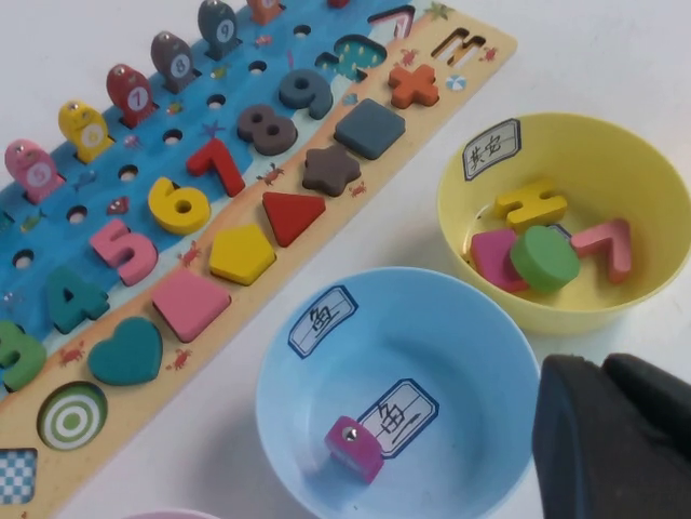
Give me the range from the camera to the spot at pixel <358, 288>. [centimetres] 30.7
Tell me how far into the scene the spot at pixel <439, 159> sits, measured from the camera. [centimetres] 40.5
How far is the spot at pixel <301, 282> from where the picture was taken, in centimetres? 36.3
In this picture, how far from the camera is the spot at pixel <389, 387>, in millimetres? 321
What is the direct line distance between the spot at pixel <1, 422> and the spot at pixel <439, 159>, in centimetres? 27.7
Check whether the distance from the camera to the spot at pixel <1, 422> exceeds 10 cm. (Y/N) Y
